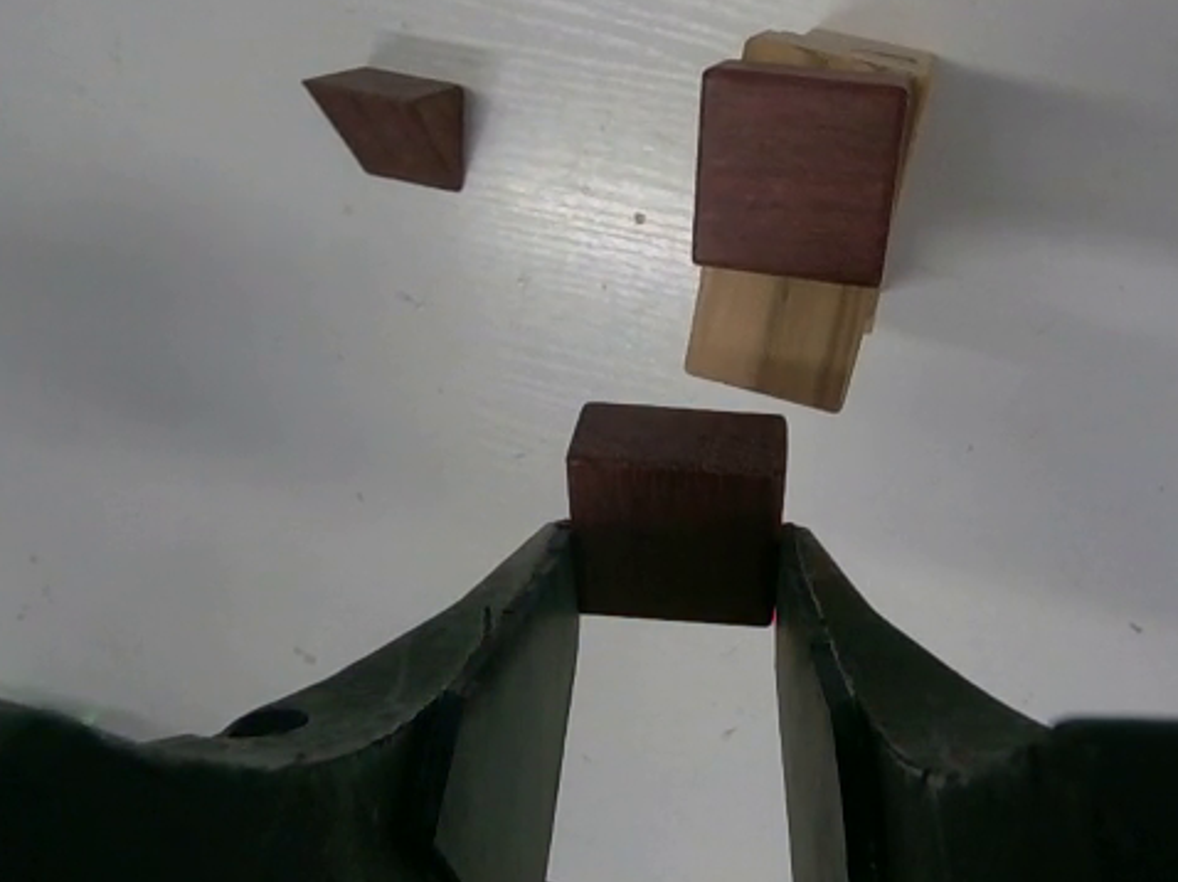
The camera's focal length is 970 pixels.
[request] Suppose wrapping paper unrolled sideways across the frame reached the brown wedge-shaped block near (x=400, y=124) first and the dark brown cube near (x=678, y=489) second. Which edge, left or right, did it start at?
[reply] Left
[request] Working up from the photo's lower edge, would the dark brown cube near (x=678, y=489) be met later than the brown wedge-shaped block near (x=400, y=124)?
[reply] No
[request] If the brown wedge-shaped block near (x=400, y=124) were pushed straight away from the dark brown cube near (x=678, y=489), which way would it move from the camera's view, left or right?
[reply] Left
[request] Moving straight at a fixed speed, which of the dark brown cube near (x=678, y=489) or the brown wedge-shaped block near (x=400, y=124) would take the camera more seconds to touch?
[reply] The brown wedge-shaped block
